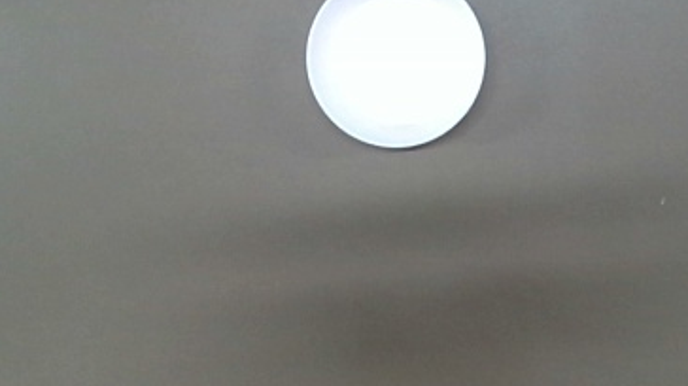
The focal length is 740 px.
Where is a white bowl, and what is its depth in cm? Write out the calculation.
Location: (397, 38)
Opposite edges: (307, 57), (484, 57)
Apparent size = 484 − 307 = 177 px
Actual size ≈ 12.5 cm
Distance from the camera = focal length × actual size / apparent size = 740 × 12.5 / 177 = 52.3 cm
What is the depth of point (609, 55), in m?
0.520
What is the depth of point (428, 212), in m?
0.541
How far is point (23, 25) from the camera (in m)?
0.551
